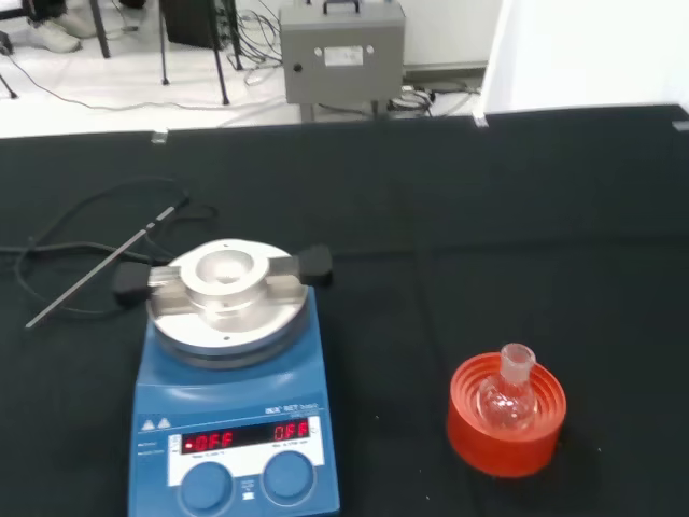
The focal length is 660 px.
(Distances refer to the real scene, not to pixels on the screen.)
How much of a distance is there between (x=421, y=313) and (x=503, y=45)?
5.459ft

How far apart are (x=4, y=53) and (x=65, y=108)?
74.7cm

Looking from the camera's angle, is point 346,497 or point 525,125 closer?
point 346,497

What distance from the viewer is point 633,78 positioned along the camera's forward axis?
4.919ft

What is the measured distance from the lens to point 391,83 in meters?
2.409

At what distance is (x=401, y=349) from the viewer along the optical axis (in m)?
0.659

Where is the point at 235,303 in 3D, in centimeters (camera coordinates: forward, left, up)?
(56.2, 9.6, -3.7)

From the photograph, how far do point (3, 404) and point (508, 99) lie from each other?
187.9cm

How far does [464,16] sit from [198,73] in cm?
117.8

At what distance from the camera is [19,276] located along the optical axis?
75.5 centimetres

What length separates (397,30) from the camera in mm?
2296

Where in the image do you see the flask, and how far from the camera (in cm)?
(507, 393), 54.3 cm

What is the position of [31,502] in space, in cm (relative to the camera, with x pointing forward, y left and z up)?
(53.8, 25.6, -19.7)

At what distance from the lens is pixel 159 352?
0.578 meters

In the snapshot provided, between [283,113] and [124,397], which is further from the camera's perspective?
[283,113]

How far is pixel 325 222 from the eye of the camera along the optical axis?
829 mm

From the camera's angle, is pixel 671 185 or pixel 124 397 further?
pixel 671 185

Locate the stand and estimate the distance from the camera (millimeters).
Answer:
[504, 457], 532 millimeters

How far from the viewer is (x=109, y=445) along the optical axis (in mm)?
579
